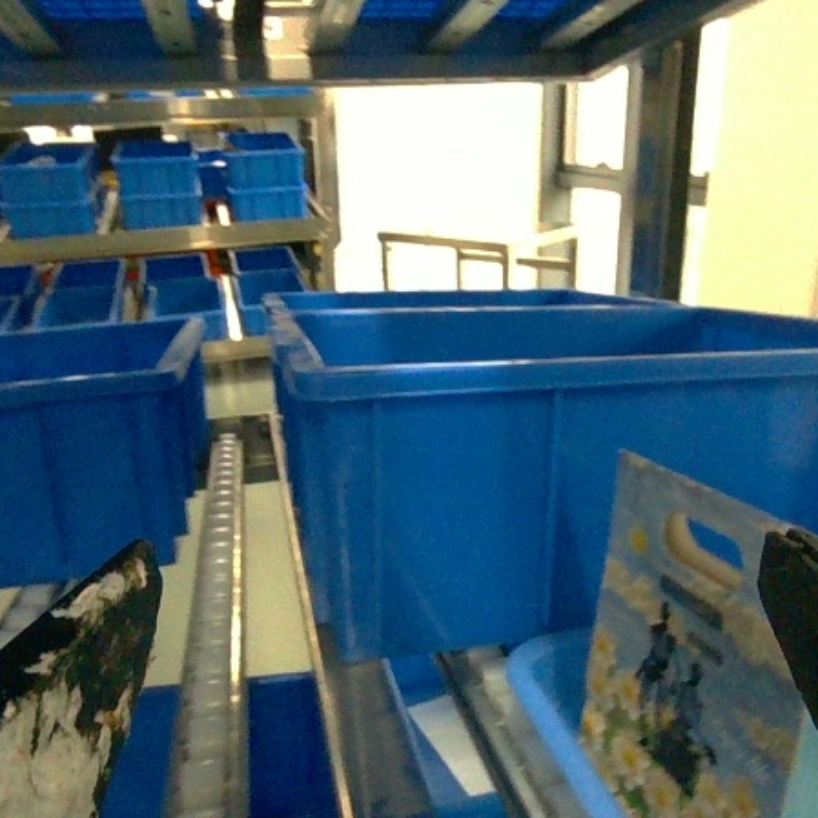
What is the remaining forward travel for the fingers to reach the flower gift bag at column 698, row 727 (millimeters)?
The flower gift bag at column 698, row 727 is 98 millimeters ahead.

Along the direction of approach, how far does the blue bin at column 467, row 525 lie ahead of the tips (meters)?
0.241 meters from the fingertips.

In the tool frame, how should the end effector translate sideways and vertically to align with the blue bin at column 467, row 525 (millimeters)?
Go 27 millimeters right and 201 millimeters down.

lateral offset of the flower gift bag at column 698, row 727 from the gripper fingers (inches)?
Should be 4.1 inches right.

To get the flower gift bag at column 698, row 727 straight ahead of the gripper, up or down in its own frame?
You'd move down.

